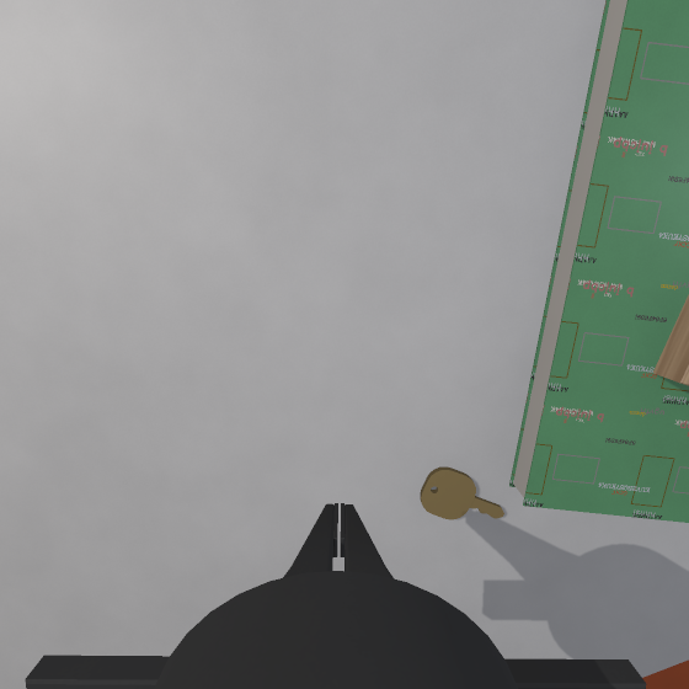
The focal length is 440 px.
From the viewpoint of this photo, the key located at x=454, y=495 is 23.5cm away.
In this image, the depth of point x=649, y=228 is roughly 19.2cm.
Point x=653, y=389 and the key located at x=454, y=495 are 11.0cm apart.
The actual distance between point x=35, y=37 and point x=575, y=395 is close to 29.8cm.
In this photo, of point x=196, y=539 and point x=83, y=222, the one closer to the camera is point x=83, y=222.
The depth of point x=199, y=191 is 20.9cm.
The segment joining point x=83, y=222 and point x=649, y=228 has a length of 26.3cm.
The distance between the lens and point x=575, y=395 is 20.7cm.
